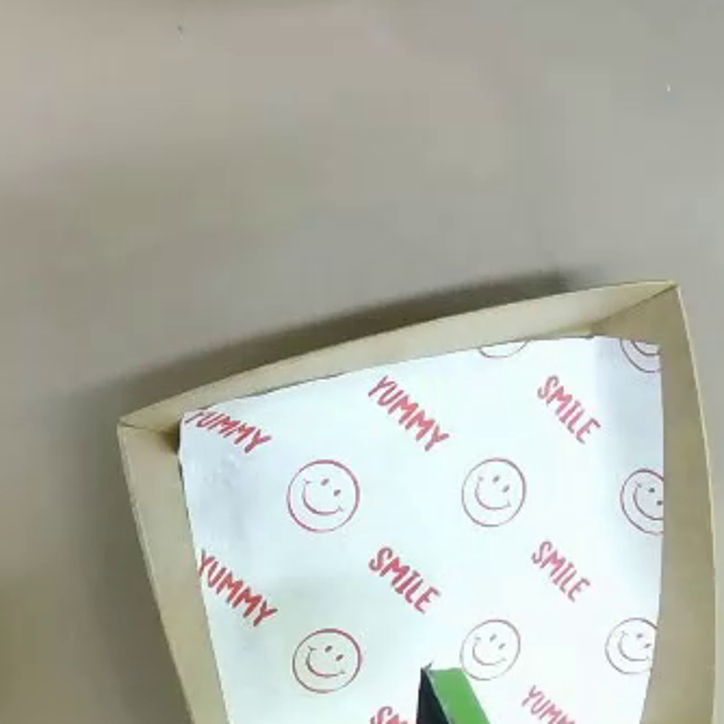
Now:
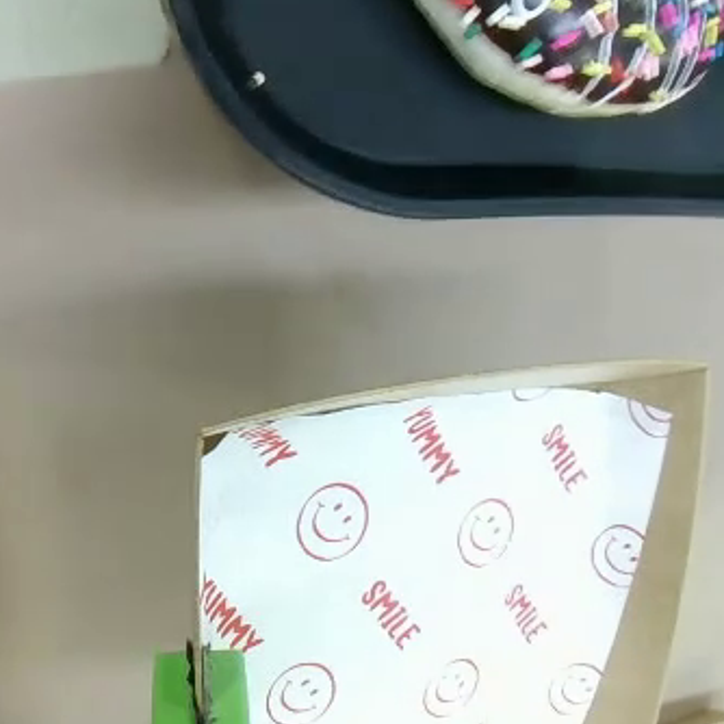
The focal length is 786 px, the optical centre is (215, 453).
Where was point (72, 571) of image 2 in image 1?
[118, 659]
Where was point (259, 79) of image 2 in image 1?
out of view
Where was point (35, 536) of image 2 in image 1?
[50, 616]
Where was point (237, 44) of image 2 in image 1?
out of view
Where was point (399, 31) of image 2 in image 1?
out of view
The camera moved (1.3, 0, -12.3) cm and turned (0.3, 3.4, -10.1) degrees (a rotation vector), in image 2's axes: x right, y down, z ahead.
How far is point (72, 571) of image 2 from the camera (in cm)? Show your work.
Match in image 1: (118, 659)
Lens distortion: small
With the camera's turn undone = (118, 659) rotated by (-0.3, -3.4, 10.1) degrees = (35, 641)
Shift in y = 641 - 571 = 70 px
Pixels from centre = 641 - 453 = 188 px
Depth = (focal length · move down - pixels from centre · move ahead) / shift = (786 · 0 - 188 · (-12.3)) / 70 = (0 - (-2312.4)) / 70 = 2312.4 / 70 = 33.0 cm
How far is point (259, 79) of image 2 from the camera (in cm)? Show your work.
Match in image 1: out of view, so can't triangulate
Estimated depth ≈ 28.9 cm
